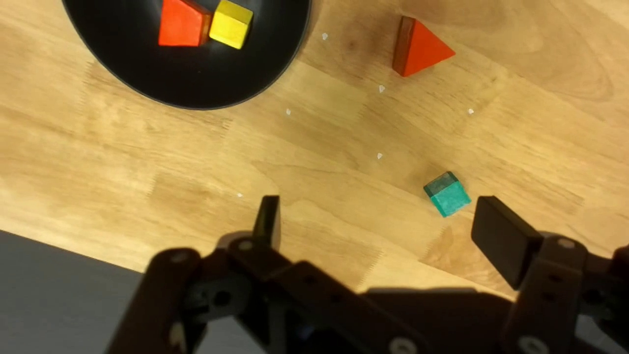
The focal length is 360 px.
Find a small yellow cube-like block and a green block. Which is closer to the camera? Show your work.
Small yellow cube-like block: at (232, 16), depth ≈ 29.5 cm
Green block: at (444, 190), depth ≈ 37.5 cm
Depths: 29.5 < 37.5
Closer: small yellow cube-like block
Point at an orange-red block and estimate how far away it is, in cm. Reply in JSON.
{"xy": [422, 50], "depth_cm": 29.7}
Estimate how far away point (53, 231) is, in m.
0.40
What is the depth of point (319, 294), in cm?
8.5
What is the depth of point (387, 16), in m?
0.32
